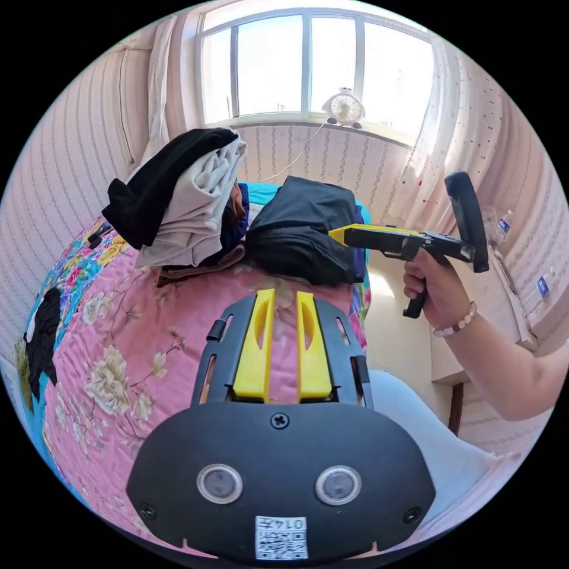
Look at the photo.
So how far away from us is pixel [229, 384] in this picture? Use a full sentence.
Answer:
From the lens, pixel [229, 384] is about 6.1 cm away.
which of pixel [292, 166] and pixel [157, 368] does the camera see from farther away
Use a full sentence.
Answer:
Comparing pixel [157, 368] and pixel [292, 166], the more distant object is pixel [292, 166].
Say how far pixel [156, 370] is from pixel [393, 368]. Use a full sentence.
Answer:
Pixel [156, 370] and pixel [393, 368] sit about 104.4 cm from each other.
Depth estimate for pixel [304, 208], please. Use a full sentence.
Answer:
Pixel [304, 208] is at a depth of 36.7 cm.
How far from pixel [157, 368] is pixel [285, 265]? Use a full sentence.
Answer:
Measured point to point, pixel [285, 265] and pixel [157, 368] are 33.6 cm apart.
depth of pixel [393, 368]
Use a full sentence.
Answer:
The camera sees pixel [393, 368] at a depth of 76.7 cm.
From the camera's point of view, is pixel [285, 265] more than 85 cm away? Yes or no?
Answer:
No.
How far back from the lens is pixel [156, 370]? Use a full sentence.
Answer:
Relative to the camera, pixel [156, 370] sits at a depth of 23.9 cm.
